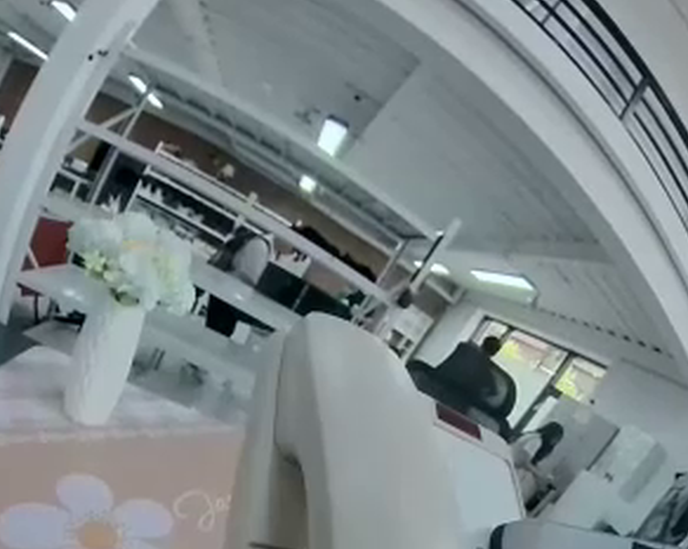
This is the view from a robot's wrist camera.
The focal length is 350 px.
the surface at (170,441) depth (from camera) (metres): 0.4
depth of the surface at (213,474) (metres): 0.4
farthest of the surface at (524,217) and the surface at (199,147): surface at (199,147)
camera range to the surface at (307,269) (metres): 6.6
